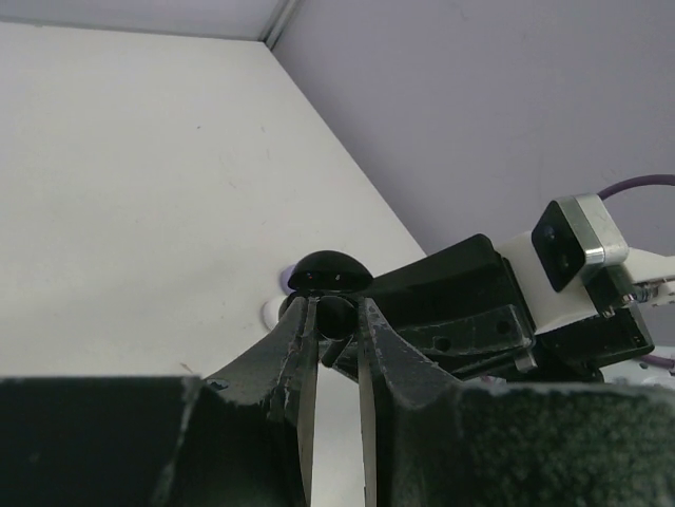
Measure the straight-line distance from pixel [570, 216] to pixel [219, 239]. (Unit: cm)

~40 cm

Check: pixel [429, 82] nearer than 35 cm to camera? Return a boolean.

False

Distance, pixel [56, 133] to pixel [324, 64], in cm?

~51 cm

